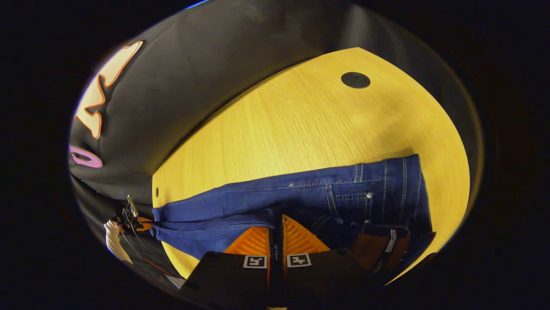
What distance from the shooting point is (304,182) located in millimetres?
175

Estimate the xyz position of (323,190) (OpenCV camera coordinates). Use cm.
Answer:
(6.0, 4.4, 15.8)

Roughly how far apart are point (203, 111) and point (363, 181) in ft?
1.35

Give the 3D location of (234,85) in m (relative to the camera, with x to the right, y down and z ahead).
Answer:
(-0.098, -0.208, 0.294)

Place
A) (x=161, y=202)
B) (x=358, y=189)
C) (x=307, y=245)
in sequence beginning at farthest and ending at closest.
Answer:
(x=161, y=202)
(x=358, y=189)
(x=307, y=245)

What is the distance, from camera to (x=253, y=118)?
27.4 cm

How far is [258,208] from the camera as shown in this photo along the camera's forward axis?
195 mm

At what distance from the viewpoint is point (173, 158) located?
43.5 cm

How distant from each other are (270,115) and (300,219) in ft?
0.69

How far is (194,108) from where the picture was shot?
0.32m

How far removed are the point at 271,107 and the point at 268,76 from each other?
12.7 centimetres

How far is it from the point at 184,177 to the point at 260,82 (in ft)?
1.24

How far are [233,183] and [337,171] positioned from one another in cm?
17.5

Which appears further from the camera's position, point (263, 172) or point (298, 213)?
point (263, 172)

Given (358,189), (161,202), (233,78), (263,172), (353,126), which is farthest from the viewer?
(161,202)

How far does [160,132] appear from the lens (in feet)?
1.12

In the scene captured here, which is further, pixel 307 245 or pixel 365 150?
pixel 365 150

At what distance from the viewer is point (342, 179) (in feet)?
0.49

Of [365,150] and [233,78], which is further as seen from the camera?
[233,78]

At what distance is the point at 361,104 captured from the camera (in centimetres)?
17.6

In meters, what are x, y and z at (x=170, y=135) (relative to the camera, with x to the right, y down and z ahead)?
(-0.359, -0.092, 0.374)

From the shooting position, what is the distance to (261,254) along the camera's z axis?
0.07 metres

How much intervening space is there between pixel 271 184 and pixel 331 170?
0.289ft
